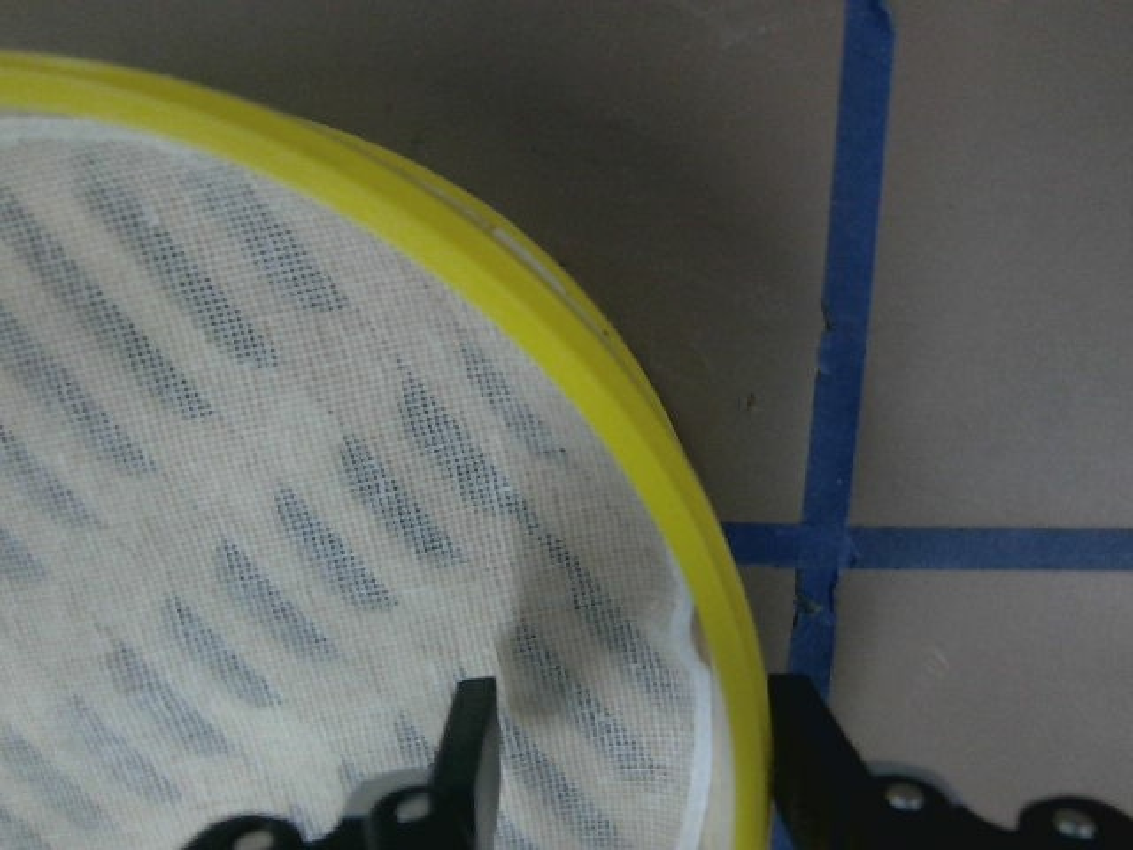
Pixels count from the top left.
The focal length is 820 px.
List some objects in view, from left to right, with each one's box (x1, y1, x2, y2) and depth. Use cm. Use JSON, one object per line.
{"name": "white striped cloth", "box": [0, 115, 712, 850], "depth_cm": 15.0}
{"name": "blue tape", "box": [724, 522, 1133, 572], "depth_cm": 18.0}
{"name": "blue tape", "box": [790, 0, 894, 694], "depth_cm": 16.1}

